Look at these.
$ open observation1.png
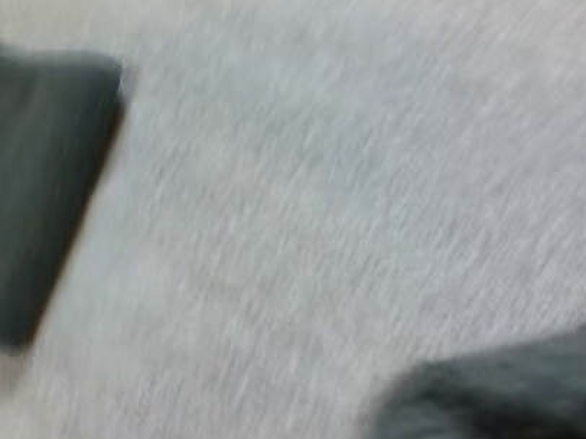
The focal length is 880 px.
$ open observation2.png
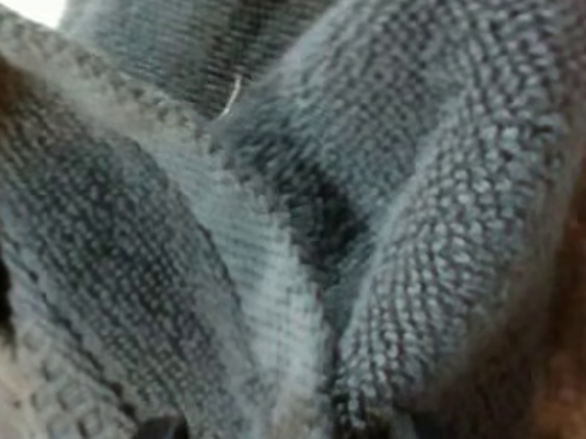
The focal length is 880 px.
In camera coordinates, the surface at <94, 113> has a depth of 13 cm.
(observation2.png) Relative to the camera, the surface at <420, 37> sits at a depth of 12 cm.
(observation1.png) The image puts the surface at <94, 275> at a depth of 41 cm.
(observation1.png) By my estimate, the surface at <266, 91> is 40 cm from the camera.
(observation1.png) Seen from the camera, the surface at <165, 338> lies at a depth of 38 cm.
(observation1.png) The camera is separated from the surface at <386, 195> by 36 cm.
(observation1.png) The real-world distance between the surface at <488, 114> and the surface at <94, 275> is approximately 19 cm.
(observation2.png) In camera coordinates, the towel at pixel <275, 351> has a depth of 13 cm.
